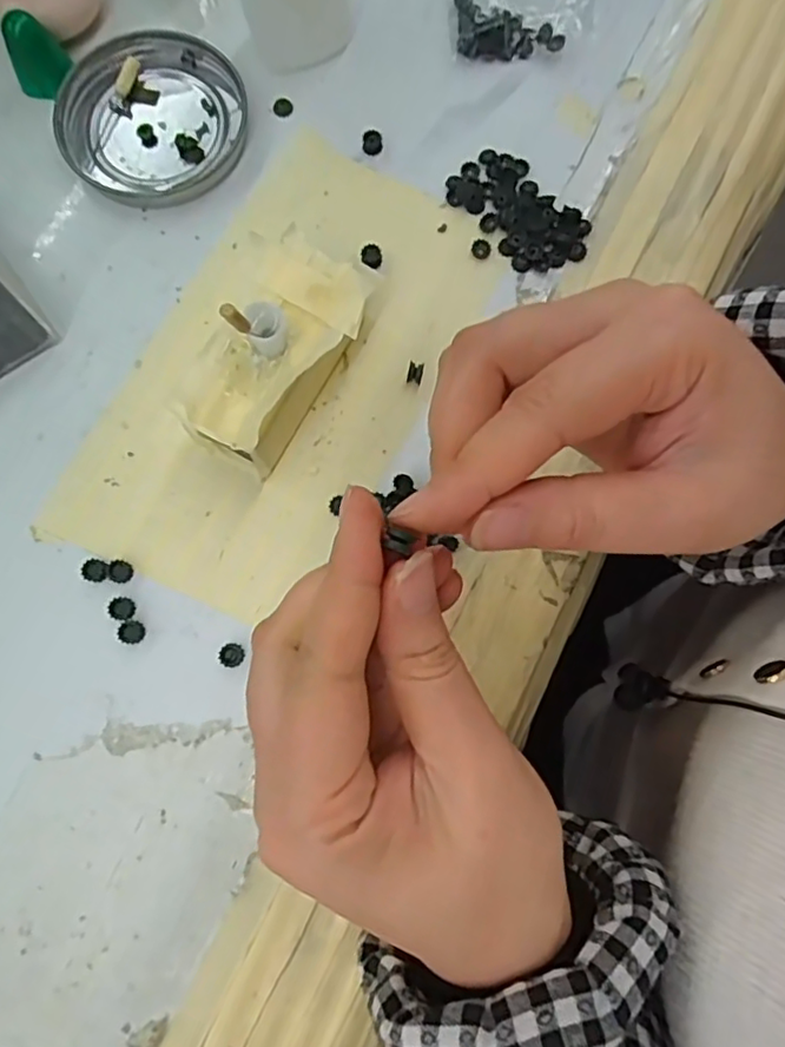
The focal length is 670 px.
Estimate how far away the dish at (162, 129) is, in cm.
28.7
